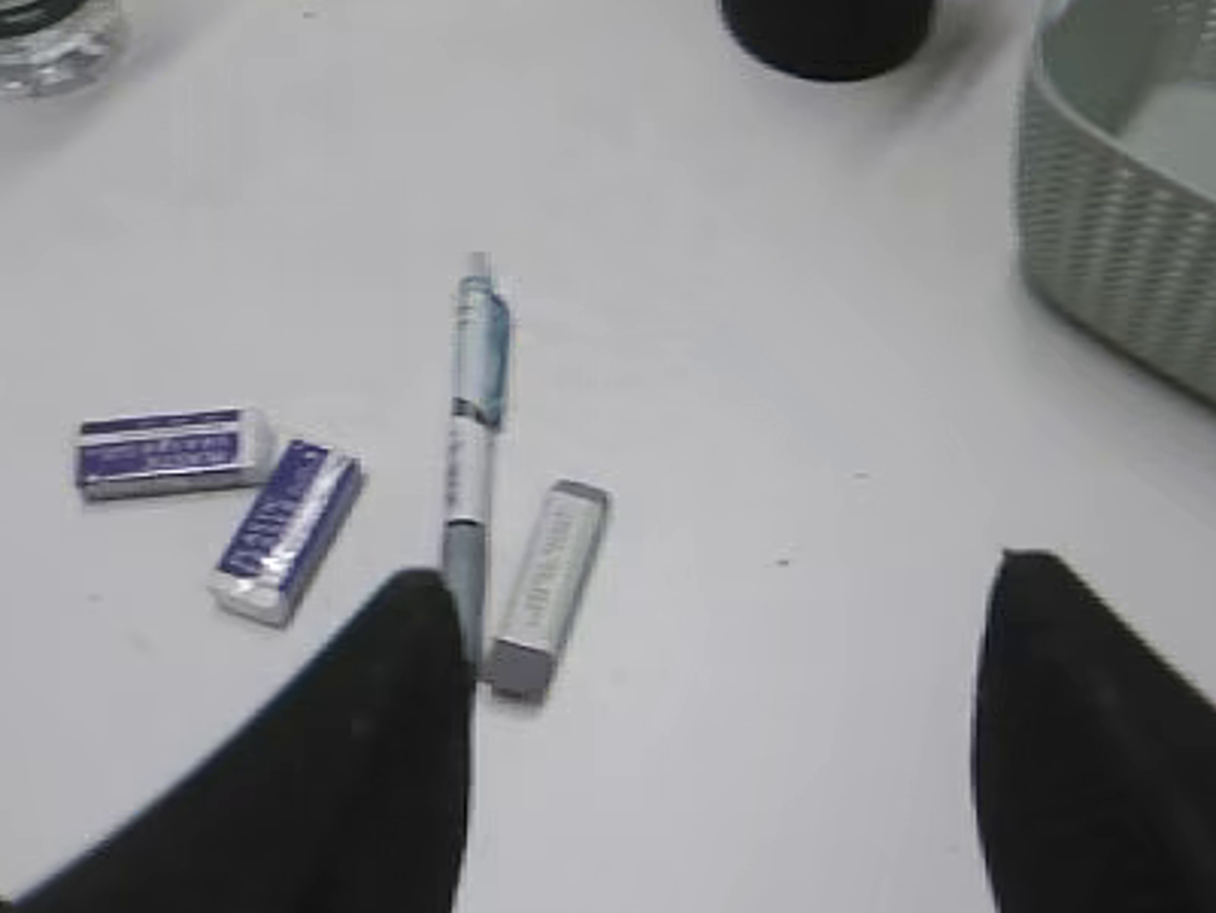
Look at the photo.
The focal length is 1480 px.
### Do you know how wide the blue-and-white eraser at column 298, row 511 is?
2.2 cm

